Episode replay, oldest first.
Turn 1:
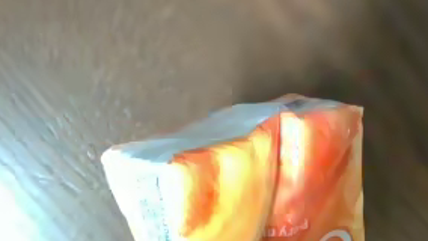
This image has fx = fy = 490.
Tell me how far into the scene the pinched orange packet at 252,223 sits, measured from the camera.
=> Close to 86 mm.
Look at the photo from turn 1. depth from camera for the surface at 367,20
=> Maybe 174 mm.
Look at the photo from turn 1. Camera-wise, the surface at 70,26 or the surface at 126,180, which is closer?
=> Looks like the surface at 126,180.
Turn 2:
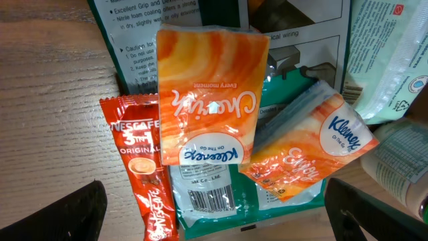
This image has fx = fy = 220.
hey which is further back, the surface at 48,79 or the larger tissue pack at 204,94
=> The more distant is the surface at 48,79.
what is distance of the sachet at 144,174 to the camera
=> 150 mm, roughly.
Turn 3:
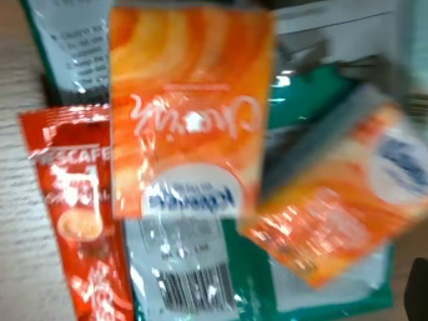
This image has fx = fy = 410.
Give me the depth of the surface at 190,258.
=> Looks like 187 mm.
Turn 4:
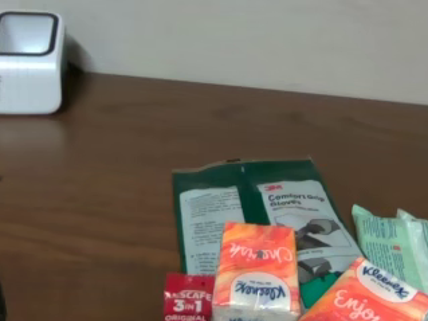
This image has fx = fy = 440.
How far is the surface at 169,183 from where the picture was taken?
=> 410 mm, roughly.
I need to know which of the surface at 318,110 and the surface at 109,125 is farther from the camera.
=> The surface at 318,110, I'd say.
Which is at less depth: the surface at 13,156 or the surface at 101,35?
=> I'd say the surface at 13,156.
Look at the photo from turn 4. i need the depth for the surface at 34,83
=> That's 476 mm.
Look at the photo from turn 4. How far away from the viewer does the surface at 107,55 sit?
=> Approximately 604 mm.
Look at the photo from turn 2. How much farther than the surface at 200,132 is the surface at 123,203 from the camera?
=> My estimate is 69 mm.
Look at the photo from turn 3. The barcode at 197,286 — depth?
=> Maybe 196 mm.
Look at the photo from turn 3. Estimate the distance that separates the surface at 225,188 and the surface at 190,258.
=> 59 mm or so.
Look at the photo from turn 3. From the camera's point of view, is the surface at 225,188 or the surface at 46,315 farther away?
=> The surface at 46,315 is the more distant one.
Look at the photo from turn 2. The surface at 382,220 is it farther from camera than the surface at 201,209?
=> no
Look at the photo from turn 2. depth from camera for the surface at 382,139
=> Maybe 180 mm.
